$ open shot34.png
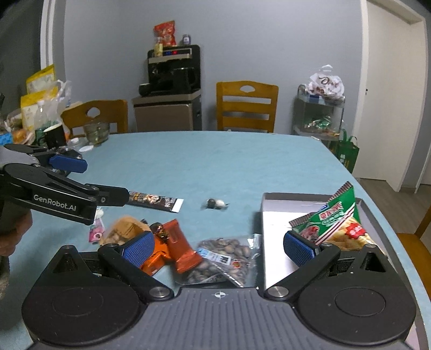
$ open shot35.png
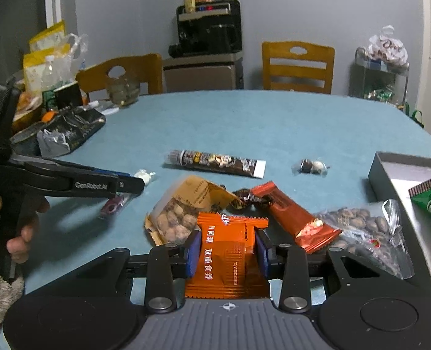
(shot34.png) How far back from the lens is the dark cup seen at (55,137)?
~53.0cm
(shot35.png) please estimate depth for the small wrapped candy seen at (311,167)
~26.4cm
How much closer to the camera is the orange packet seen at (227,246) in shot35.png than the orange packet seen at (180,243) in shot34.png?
11.6cm
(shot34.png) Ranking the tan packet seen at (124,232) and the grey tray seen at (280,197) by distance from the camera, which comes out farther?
the grey tray
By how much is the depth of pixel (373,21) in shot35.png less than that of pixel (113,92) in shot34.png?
52.1cm
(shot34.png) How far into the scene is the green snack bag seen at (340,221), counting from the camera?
~18.8cm
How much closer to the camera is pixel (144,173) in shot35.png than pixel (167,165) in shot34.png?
20.3cm
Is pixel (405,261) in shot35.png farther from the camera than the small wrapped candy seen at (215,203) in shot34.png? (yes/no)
no
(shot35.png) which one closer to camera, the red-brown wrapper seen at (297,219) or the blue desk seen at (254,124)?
the red-brown wrapper
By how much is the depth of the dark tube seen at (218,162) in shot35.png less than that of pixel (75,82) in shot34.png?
112.8cm
